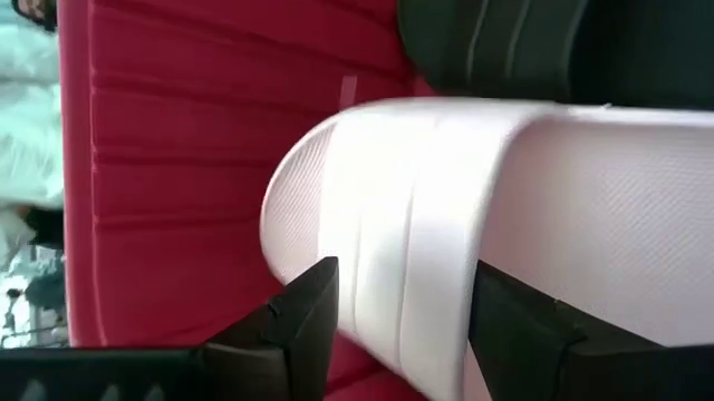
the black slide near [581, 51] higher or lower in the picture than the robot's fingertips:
Higher.
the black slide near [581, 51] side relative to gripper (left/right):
Right.
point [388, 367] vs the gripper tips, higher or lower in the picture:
Lower.
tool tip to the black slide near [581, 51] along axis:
0.056 m.
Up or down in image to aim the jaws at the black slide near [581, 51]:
Up.
